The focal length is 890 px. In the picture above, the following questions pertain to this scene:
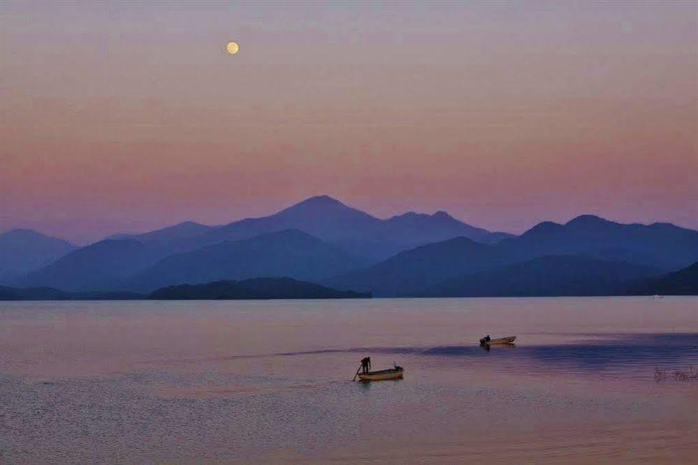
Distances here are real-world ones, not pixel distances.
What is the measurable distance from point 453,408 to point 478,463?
61.3ft

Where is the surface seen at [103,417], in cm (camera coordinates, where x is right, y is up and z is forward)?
(-1691, -1271, 6128)

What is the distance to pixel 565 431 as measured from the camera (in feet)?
169

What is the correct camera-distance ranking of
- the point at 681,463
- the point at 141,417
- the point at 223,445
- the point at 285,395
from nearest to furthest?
the point at 681,463, the point at 223,445, the point at 141,417, the point at 285,395

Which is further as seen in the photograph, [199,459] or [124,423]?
[124,423]

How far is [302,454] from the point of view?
46.8 m

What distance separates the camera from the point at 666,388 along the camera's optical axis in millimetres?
70438

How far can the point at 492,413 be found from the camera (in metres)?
58.9

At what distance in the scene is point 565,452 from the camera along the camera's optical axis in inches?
1791

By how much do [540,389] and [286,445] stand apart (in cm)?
2912

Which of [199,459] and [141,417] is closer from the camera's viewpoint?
[199,459]

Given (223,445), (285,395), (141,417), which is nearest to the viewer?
(223,445)

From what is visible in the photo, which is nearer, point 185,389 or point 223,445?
point 223,445

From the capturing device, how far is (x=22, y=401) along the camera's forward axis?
70000 mm

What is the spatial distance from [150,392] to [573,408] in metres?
35.7

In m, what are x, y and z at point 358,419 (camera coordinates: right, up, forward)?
(0.65, -12.33, 58.78)

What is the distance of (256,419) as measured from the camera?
5875 centimetres

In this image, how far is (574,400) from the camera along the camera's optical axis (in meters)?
64.7

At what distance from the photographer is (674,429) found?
51438 millimetres

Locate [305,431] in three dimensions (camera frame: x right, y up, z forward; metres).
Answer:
(-2.63, -12.06, 54.09)

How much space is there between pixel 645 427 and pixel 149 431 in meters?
29.8

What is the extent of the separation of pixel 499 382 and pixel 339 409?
20.4m

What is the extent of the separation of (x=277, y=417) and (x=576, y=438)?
20250 millimetres
